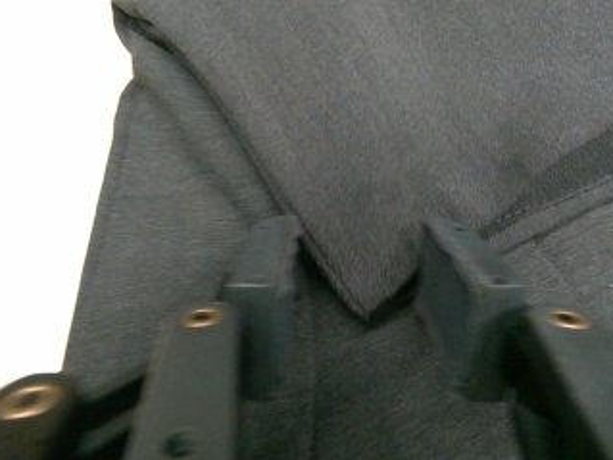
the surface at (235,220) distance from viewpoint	12 cm
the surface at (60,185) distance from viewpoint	13 cm
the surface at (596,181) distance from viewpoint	11 cm
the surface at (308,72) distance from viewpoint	14 cm
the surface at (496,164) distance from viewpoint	12 cm
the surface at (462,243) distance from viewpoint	9 cm
